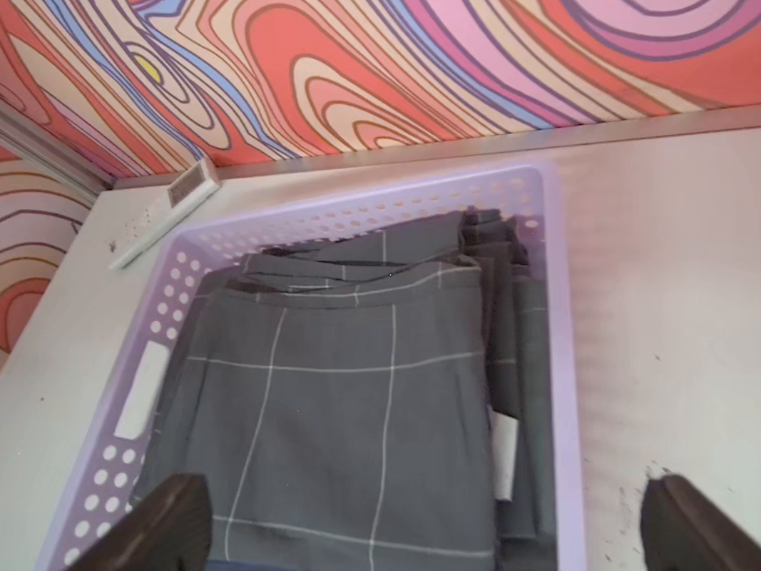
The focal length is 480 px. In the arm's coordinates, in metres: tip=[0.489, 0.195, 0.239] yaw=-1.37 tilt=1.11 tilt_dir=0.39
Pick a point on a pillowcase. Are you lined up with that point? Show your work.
Pillowcase: pixel (336, 413)
Spot straight below the gripper: (561, 557)
Offset right in the image: about -0.140 m
Offset up in the image: about 0.078 m
Image right, in the arm's axes = (cos(yaw), sin(yaw)) = (cos(-1.37), sin(-1.37)) = (0.199, -0.980)
Image up, in the arm's axes = (-sin(yaw), cos(yaw)) = (0.980, 0.199)
Move = offset right * image right + offset up * image up = -0.140 * (0.199, -0.980) + 0.078 * (0.980, 0.199) = (0.049, 0.153) m
Goal = tip + move = (0.489, 0.195) + (0.049, 0.153) = (0.538, 0.348) m
Length of the move = sqrt(0.049^2 + 0.153^2) = 0.161 m
Lined up (within 0.02 m)? 0.161 >= 0.02, so no
